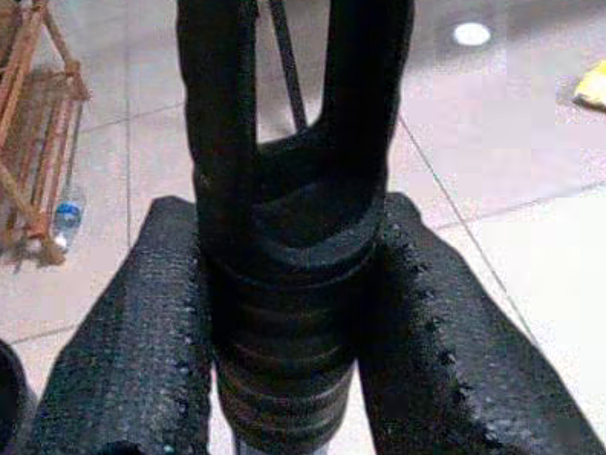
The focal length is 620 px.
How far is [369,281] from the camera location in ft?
0.274

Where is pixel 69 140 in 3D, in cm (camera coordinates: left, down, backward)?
(50.6, -18.8, -128.0)

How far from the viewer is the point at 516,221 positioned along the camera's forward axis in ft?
3.131

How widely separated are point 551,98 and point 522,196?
0.777ft

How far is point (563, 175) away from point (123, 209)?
743mm

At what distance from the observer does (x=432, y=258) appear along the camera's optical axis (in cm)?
7.9

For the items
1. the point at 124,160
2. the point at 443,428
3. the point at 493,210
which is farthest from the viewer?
the point at 124,160

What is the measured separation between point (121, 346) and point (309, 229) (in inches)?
1.01

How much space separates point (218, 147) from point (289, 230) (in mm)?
16

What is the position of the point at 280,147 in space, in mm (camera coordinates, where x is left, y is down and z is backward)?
(3, -10, -75)

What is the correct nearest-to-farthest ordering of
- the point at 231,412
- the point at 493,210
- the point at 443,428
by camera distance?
the point at 443,428 < the point at 231,412 < the point at 493,210

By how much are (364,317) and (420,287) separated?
0.014 m

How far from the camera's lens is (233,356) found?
8.9 centimetres

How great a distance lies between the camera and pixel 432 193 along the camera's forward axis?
101.3 centimetres

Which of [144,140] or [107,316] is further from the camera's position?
[144,140]

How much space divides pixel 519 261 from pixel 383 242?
877mm

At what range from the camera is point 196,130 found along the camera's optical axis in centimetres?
6.3

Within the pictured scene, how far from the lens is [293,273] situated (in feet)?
0.242

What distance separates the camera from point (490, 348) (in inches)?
2.65

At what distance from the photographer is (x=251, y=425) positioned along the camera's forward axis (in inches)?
4.03

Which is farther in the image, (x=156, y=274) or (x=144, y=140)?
(x=144, y=140)

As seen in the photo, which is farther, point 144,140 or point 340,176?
point 144,140

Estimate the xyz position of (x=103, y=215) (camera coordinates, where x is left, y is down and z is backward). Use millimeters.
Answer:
(369, -22, -1110)
